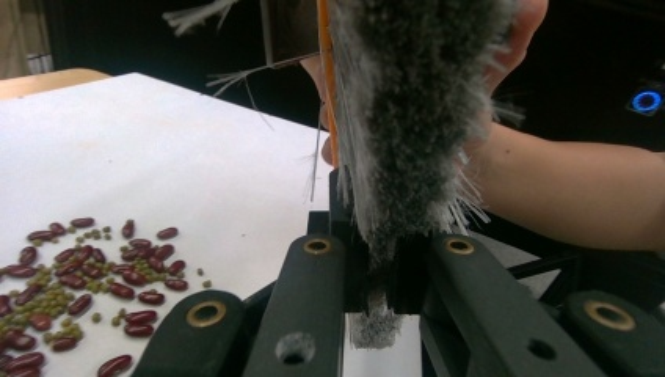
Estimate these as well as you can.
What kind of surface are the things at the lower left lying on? They are lying on a flat white surface.
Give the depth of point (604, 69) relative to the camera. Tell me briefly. Point (604, 69) sits about 28.4 inches away.
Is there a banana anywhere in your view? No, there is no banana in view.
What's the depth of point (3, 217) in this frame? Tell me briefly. That's 9.8 inches.
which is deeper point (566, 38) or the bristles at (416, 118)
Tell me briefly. Point (566, 38) sits farther back.
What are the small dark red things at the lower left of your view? Red beans
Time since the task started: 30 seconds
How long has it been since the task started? 30 seconds
